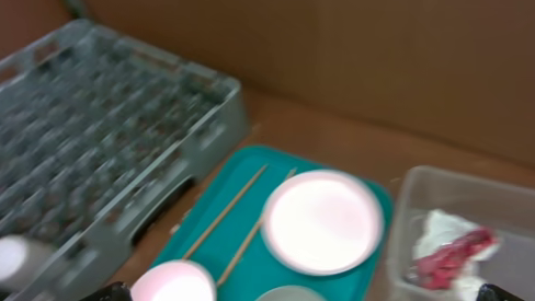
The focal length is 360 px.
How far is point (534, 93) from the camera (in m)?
0.530
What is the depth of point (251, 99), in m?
0.780
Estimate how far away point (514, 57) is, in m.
0.502
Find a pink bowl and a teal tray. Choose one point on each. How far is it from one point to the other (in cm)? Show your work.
Pink bowl: pixel (322, 213), depth ≈ 58.3 cm
Teal tray: pixel (259, 274), depth ≈ 53.0 cm
Difference across the image ≈ 12.9 cm
Depth difference = 58.3 − 53.0 = 5.3 cm
Distance = √(difference across the image² + depth difference²) = √(12.9² + 5.3²) = 13.9 cm
